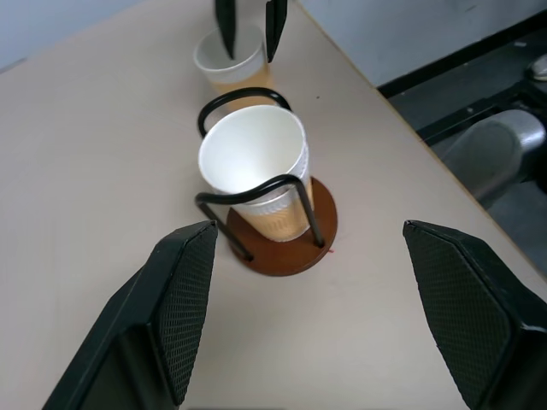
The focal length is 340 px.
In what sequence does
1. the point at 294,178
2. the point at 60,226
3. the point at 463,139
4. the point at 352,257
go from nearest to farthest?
the point at 294,178 → the point at 352,257 → the point at 60,226 → the point at 463,139

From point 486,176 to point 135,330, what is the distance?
50.8cm

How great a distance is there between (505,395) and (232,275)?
25.1 centimetres

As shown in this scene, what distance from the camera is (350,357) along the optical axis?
251mm

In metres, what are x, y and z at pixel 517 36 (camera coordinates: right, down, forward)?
(0.806, -0.567, 1.097)

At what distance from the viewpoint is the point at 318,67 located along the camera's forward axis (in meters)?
0.395

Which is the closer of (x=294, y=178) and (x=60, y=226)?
(x=294, y=178)

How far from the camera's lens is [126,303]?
6.3 cm

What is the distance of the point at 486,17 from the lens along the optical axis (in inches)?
39.88

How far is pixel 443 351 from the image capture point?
0.082 m

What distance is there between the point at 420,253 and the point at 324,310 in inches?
7.46

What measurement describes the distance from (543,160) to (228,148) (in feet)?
1.290

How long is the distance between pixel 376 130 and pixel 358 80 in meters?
0.073

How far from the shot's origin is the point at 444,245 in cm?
8.1

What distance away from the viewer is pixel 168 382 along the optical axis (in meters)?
0.067

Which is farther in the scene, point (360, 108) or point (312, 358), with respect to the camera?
point (360, 108)

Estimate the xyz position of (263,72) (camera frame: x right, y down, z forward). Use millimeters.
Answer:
(-10, -133, 330)

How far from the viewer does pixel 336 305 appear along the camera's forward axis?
271 millimetres

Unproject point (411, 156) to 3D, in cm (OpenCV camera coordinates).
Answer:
(12.9, -4.7, 31.5)

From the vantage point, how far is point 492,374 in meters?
0.064

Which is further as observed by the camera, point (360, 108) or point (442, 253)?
point (360, 108)

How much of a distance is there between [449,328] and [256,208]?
15.9 cm

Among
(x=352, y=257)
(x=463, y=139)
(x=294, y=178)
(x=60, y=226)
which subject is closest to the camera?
(x=294, y=178)
